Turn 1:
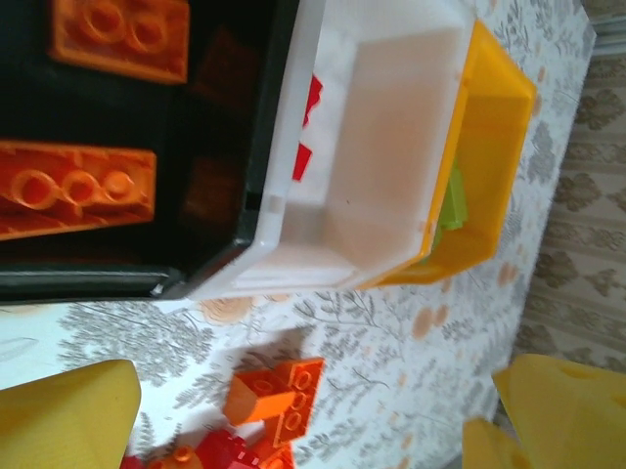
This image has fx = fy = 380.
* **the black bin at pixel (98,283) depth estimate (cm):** 14.5
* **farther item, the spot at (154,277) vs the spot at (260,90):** spot at (154,277)
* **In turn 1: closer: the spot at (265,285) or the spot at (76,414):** spot at (76,414)
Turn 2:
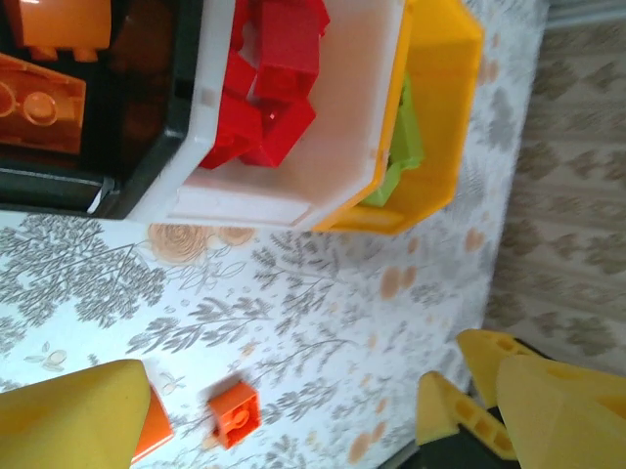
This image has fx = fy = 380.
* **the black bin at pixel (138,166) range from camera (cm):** 14.5
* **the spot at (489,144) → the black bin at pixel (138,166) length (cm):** 53.5
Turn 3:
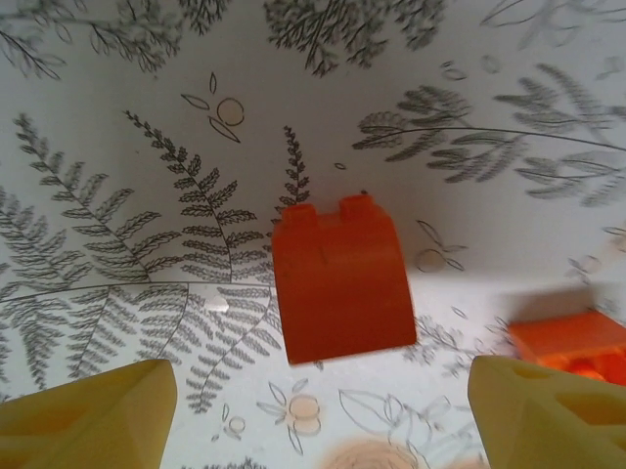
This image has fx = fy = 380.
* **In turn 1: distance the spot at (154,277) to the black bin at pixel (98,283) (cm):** 2.0
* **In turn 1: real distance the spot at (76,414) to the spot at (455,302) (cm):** 45.8
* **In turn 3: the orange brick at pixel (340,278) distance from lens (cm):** 9.1
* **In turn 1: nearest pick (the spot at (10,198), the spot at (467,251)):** spot at (10,198)
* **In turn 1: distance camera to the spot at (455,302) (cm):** 47.1
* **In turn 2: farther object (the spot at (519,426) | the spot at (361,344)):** spot at (361,344)
